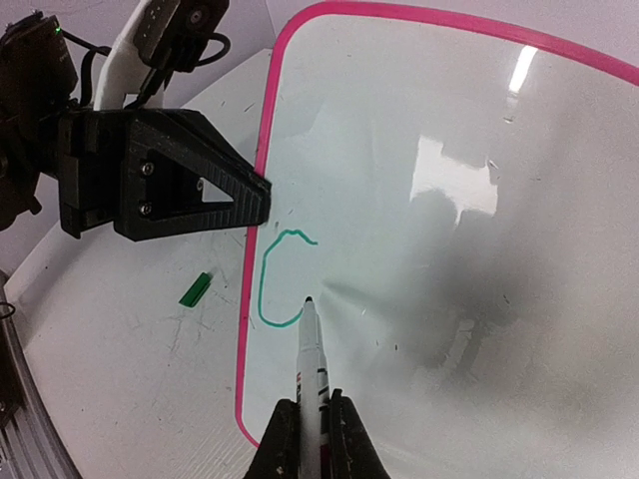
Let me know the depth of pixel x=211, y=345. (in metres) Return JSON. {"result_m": 0.317}
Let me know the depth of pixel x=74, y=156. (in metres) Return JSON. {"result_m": 0.137}
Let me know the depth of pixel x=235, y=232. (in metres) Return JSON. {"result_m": 0.392}
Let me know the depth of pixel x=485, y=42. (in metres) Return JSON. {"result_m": 0.092}
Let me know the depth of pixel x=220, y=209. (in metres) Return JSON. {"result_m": 0.161}
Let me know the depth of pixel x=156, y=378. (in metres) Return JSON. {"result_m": 0.306}
